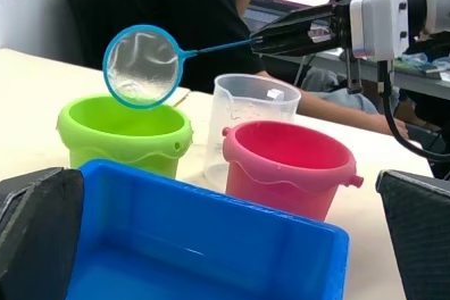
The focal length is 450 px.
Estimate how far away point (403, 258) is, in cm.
8.8
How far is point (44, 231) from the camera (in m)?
0.07
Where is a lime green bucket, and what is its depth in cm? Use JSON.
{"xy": [138, 138], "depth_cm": 38.3}
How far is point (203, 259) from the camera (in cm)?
34.0
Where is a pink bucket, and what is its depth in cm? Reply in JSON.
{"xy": [290, 167], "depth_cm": 33.5}
